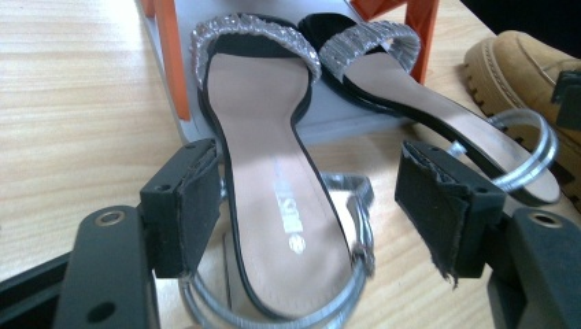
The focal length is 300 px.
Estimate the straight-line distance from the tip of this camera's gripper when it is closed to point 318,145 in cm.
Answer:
12.8

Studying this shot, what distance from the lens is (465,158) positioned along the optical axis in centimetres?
27.3

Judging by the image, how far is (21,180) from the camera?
157 mm

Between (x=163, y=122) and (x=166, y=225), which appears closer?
(x=166, y=225)

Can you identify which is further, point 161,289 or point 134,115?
point 134,115

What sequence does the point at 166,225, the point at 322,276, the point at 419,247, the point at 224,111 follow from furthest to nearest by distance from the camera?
the point at 419,247 > the point at 224,111 > the point at 322,276 > the point at 166,225

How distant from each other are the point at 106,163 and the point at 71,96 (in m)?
0.057

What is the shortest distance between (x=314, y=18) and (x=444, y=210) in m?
0.236

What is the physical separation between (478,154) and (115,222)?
227 millimetres

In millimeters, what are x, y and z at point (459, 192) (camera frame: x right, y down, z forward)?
(43, 7, 76)

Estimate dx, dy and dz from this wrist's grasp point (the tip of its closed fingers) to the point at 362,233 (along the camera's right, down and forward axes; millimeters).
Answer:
(27, 35, 22)

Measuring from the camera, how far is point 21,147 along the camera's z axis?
0.165 metres

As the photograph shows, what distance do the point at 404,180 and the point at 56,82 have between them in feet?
0.728

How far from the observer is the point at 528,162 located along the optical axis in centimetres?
18.5

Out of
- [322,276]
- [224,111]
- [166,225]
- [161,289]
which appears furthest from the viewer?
[224,111]

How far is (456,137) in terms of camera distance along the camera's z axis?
222 mm

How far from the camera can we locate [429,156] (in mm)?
91

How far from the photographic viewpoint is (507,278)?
0.218 ft

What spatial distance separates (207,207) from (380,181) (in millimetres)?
171

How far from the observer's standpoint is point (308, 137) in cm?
22.3

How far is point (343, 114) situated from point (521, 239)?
0.641 ft

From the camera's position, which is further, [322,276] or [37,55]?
[37,55]

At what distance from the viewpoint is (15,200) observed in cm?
15.1

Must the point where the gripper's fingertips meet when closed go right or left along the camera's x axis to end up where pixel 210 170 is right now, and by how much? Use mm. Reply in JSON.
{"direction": "left", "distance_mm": 30}

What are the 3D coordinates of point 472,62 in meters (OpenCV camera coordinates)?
(0.213, -0.120, 0.346)

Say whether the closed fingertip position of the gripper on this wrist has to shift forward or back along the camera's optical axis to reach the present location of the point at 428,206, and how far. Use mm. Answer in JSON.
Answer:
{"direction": "back", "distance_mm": 20}

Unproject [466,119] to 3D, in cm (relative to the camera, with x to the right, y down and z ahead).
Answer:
(14.0, -3.6, 23.5)
